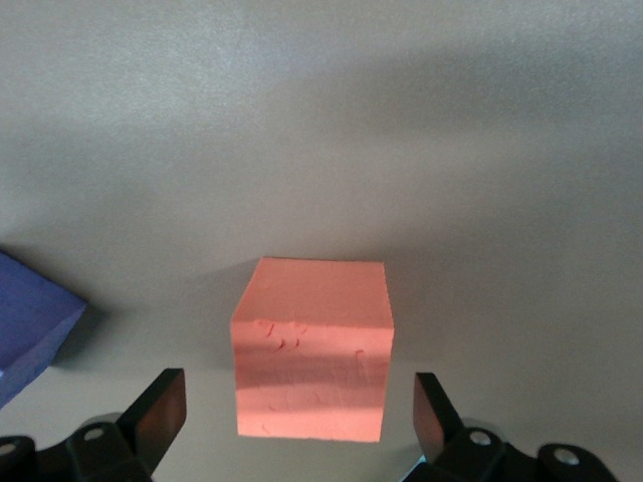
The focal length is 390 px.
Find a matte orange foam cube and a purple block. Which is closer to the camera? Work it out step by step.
Matte orange foam cube: at (313, 320), depth: about 15.0 cm
Purple block: at (41, 311), depth: about 19.9 cm
Comparison: 15.0 < 19.9
Closer: matte orange foam cube
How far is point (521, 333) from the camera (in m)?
0.21
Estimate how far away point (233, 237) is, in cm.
19.8
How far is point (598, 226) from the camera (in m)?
0.18
